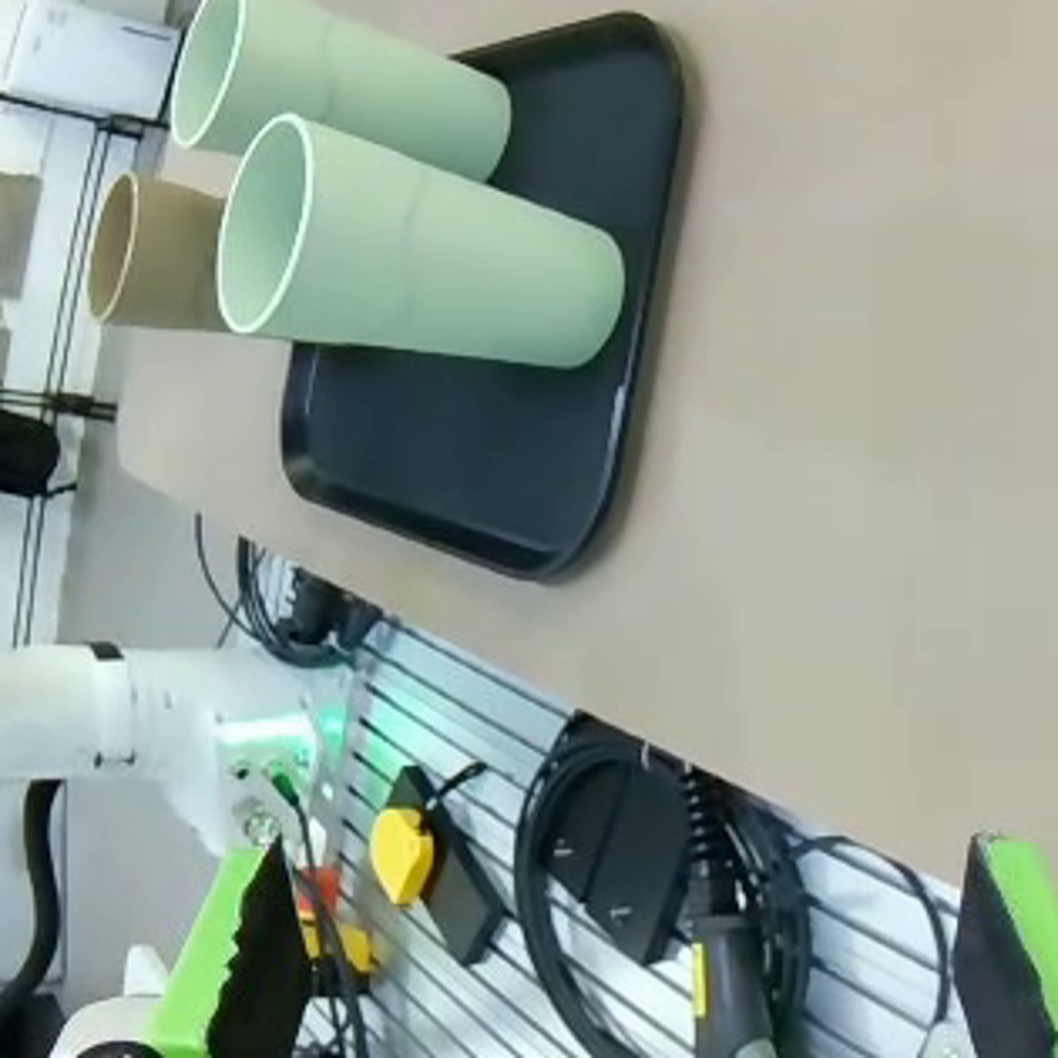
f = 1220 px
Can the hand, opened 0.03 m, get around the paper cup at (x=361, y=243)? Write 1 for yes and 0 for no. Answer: 0
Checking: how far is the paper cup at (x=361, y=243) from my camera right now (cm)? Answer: I'd estimate 43.5 cm.
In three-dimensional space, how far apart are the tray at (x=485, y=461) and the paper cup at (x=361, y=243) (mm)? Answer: Somewhere around 183 mm.
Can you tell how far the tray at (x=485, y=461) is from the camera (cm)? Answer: 60.1 cm.
